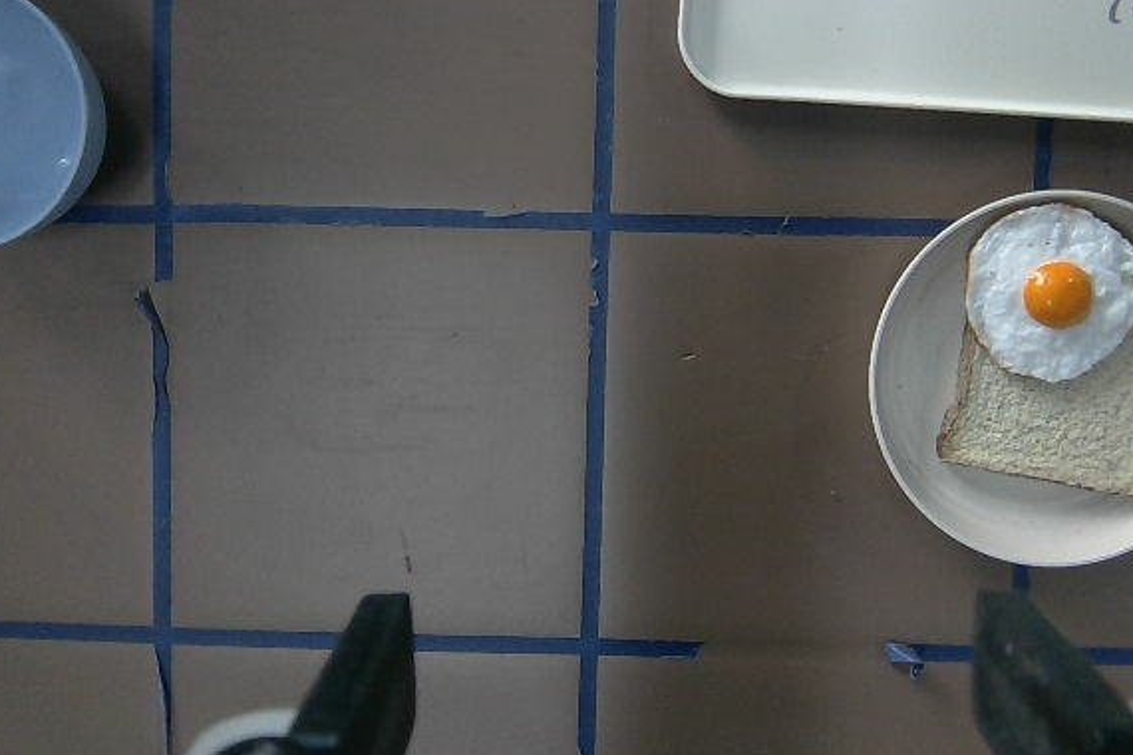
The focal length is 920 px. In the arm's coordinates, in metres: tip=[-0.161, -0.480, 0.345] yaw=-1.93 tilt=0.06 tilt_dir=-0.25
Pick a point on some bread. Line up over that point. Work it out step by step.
Bread: at (1078, 432)
Going straight down, the gripper lands at: (640, 359)
Gap right in the image ≈ 0.235 m
Gap up in the image ≈ -0.039 m
Image right, in the arm's axes = (cos(yaw), sin(yaw)) = (cos(-1.93), sin(-1.93)) = (-0.352, -0.936)
Image up, in the arm's axes = (-sin(yaw), cos(yaw)) = (0.936, -0.352)
Move = gap right × image right + gap up × image up = 0.235 × (-0.352, -0.936) + (-0.039) × (0.936, -0.352) = (-0.119, -0.206) m
Target = tip + move = (-0.161, -0.480) + (-0.119, -0.206) = (-0.280, -0.686) m
Length of the move = √((-0.119)² + (-0.206)²) = 0.238 m
Lined up already (within 0.02 m)? 0.238 ≥ 0.02, so no
